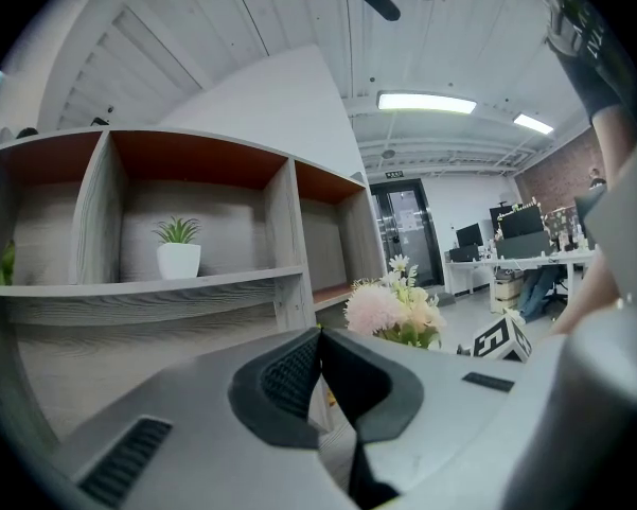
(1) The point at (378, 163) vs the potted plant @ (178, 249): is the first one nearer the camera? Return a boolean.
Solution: False
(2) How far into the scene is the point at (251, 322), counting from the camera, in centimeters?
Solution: Around 30.2 centimeters.
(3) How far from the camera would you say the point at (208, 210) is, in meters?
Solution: Around 0.280 meters.
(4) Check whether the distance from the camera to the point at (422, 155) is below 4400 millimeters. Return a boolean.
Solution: True
